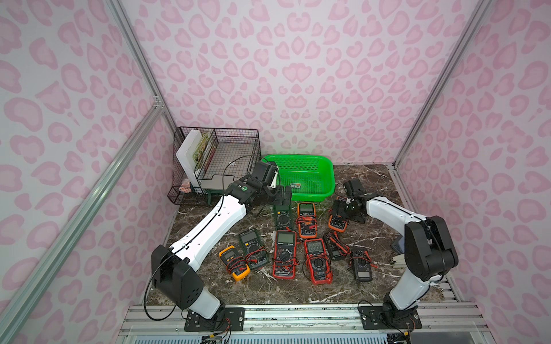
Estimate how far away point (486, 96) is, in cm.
73.1
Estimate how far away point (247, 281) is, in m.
0.837
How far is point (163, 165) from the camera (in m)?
1.002
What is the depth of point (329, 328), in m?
0.733
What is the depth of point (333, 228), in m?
0.958
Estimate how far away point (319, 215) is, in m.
1.024
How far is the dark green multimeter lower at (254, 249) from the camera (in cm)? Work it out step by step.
Physical size ≈ 9.2 cm
Edges: (244, 252), (265, 246)
Size in the image = √((265 - 244)² + (252 - 246)²) = 22 px
Focal length ≈ 210 px
Distance from the camera = focal length · physical size / size in the image = 210 · 9.2 / 22 = 87.8 cm
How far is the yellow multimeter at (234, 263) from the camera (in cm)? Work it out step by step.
Physical size ≈ 14.6 cm
Edges: (224, 249), (245, 277)
Size in the image = √((245 - 224)² + (277 - 249)²) = 35 px
Distance from the camera = focal length · physical size / size in the image = 210 · 14.6 / 35 = 87.6 cm
